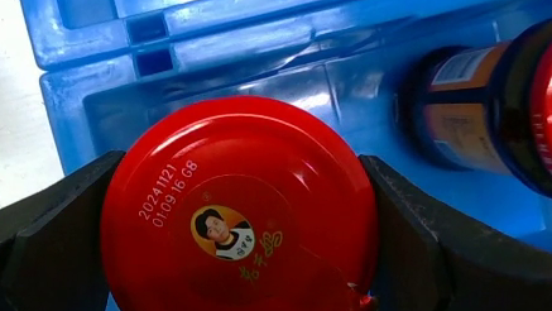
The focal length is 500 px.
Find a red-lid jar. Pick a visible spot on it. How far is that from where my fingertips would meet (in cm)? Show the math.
Where the fingertips would meet: pixel (241, 165), depth ≈ 14.9 cm
Red-lid jar: pixel (239, 231), depth ≈ 11.0 cm
Forward = object depth - fingertip depth = 11.0 - 14.9 = -3.9 cm
Right of the fingertips ≈ 0.1 cm
Down from the fingertips ≈ 1.0 cm
Total distance = √(forward² + right² + down²) = √((-3.9)² + 0.1² + 1.0²) = 4.0 cm
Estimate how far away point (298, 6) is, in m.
0.163
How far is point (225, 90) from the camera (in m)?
0.267
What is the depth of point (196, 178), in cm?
11.1
